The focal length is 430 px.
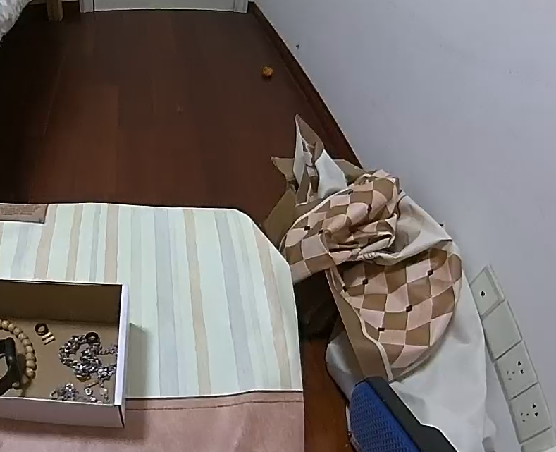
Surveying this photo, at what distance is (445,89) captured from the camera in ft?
3.094

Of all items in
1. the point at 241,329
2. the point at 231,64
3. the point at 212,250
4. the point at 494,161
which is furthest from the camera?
the point at 231,64

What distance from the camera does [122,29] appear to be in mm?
1925

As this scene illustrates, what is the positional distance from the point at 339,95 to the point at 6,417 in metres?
1.406

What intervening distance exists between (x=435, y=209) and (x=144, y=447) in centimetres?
87.6

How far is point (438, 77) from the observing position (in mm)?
958

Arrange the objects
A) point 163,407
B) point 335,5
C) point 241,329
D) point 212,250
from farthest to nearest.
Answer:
point 335,5
point 212,250
point 241,329
point 163,407

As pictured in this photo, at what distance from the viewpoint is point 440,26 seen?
91.5 cm

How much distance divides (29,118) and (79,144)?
0.860 feet

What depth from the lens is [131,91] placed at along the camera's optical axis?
1.537 meters

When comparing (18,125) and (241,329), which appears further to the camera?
(18,125)

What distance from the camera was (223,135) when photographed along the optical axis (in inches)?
57.32

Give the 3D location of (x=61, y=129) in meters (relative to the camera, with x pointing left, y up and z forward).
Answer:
(0.712, 0.339, 1.311)

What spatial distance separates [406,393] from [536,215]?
1.344ft

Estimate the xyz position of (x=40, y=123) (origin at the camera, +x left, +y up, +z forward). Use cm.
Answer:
(79.8, 37.0, 130.9)

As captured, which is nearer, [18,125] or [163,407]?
[163,407]

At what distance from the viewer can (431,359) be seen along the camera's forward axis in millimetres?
812

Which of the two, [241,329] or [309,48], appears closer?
[241,329]

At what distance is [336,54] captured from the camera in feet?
4.770

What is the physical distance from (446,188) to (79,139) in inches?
43.39

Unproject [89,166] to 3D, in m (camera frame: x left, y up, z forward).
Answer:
(0.559, 0.186, 1.215)

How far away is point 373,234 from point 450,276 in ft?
0.579

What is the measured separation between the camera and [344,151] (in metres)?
1.457
